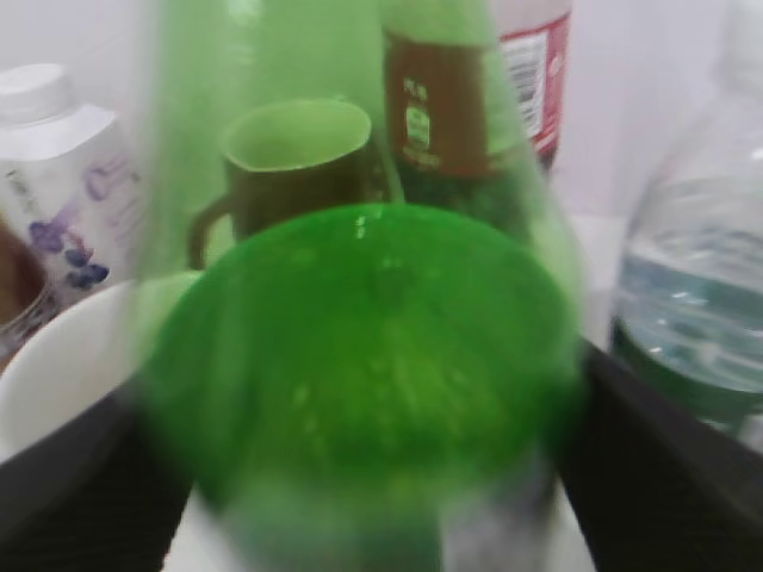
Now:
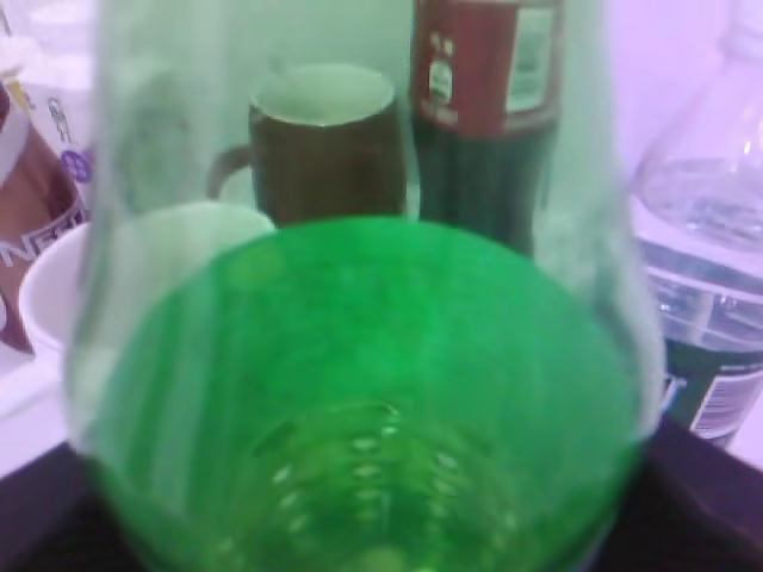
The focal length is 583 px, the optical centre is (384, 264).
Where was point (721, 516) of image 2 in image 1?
on the gripper
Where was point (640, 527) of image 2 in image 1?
on the gripper
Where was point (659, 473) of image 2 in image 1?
on the gripper
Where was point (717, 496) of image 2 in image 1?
on the gripper
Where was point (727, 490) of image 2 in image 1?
on the gripper
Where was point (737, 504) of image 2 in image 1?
on the gripper
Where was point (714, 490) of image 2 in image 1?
on the gripper
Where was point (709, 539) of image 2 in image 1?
on the gripper
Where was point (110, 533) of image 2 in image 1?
on the gripper
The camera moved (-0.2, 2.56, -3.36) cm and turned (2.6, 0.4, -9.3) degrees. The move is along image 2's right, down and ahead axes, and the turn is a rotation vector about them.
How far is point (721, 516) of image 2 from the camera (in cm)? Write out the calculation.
In image 1: it moves with the camera, so can't triangulate
Depth ≈ 6.3 cm
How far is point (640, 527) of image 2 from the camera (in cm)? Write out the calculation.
In image 1: it moves with the camera, so can't triangulate
Depth ≈ 6.3 cm
